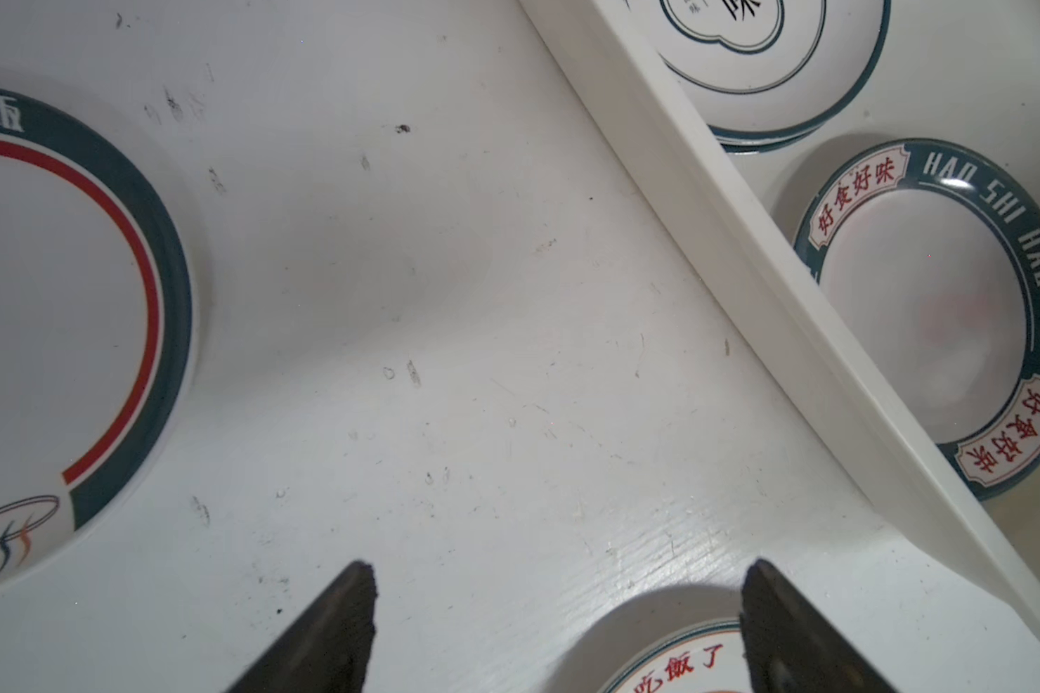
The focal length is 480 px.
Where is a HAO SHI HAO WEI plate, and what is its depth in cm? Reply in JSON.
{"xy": [37, 276], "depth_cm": 19.1}
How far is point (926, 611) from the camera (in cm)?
25.5
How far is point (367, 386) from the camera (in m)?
0.213
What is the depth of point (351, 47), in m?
0.228
